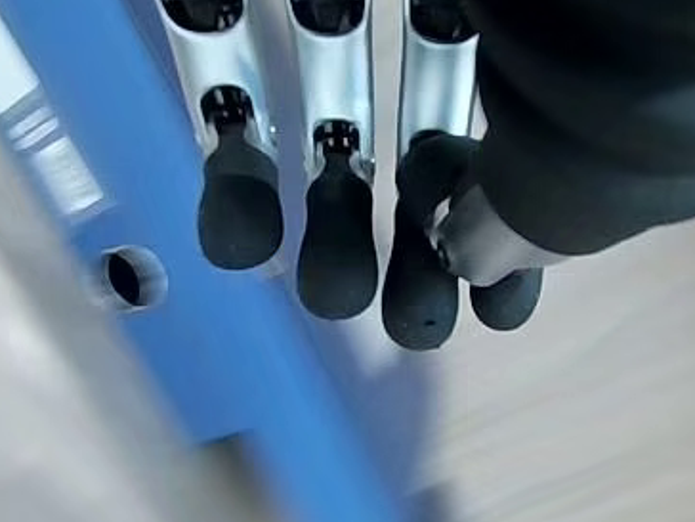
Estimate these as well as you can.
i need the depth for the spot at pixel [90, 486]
19.0 cm.
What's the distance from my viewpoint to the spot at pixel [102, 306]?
23.3 cm.
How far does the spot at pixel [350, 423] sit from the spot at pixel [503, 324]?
13.6 cm.
